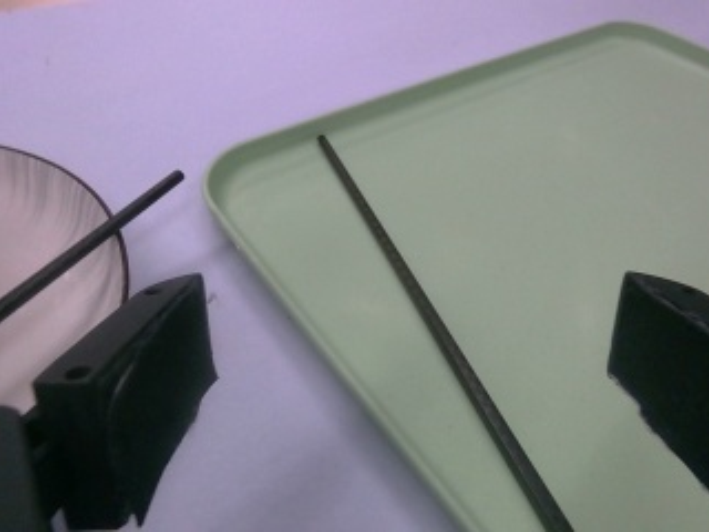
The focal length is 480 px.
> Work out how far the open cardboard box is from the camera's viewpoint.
I can't see the open cardboard box here.
> Please tell me the depth of the tray at (599, 167) as seen from the camera.
25.7 cm.
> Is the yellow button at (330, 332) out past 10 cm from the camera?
I'd need a view that shows the yellow button, and this one doesn't.
> I'd like the distance from the camera to the point at (249, 269).
19.4 cm.
> Locate a saucer and estimate the distance from the camera (centimeters).
(36, 233), 18.0 cm
> Tell me which of the point at (100, 76) and the point at (517, 484) sits nearer to the lens.
The point at (517, 484).
